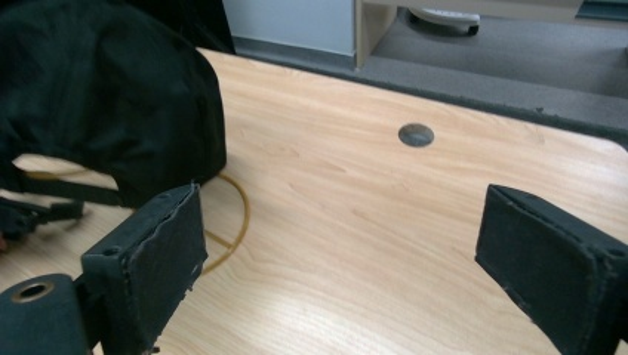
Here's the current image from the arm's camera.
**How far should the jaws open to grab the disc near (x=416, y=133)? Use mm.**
Approximately 49 mm.

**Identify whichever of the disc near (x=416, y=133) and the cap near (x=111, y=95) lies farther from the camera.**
The farther one is the disc.

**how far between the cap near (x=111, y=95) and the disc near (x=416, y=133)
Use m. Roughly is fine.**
Around 0.39 m.

